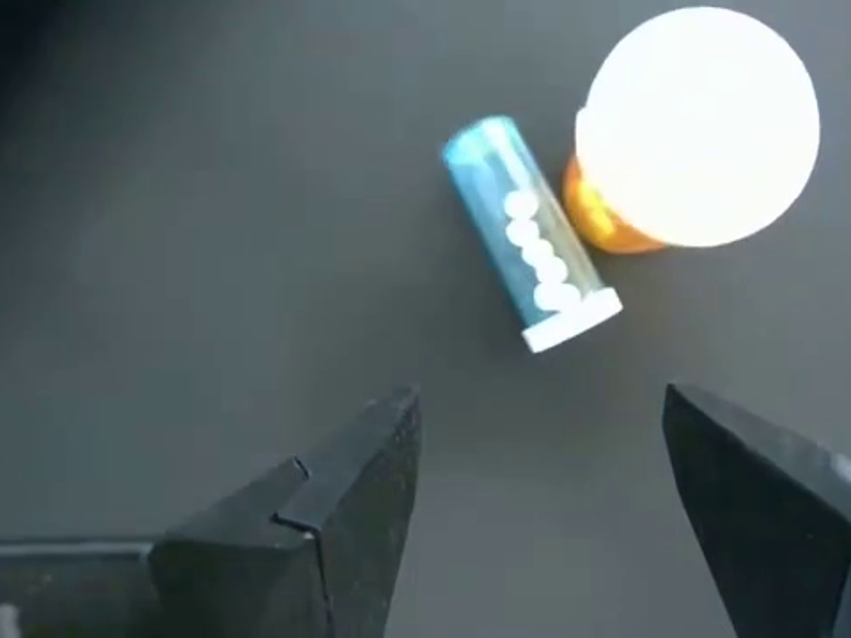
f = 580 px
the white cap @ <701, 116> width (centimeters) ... 4
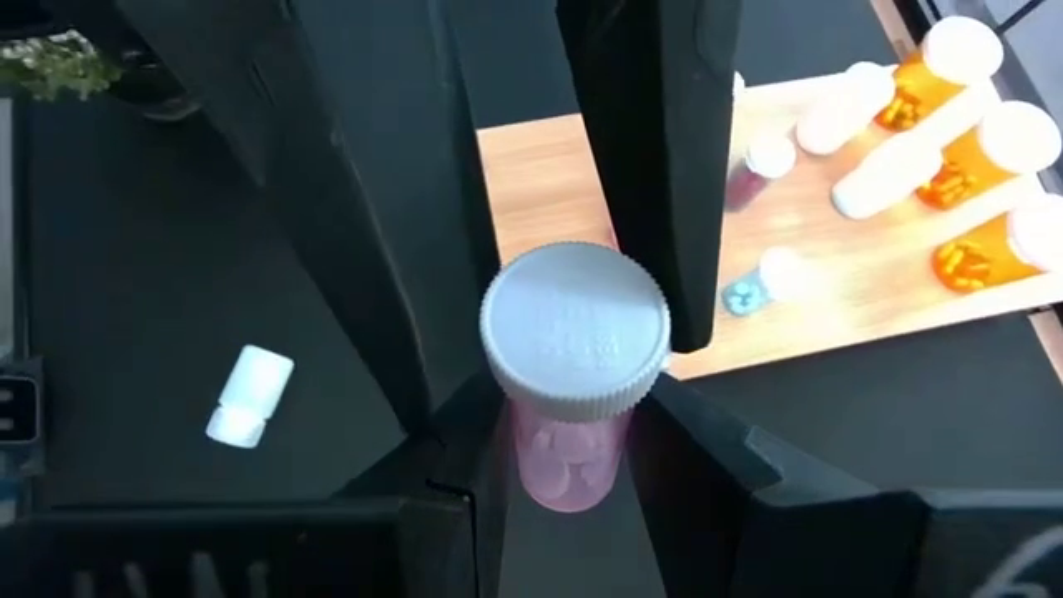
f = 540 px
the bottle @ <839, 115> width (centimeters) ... 4
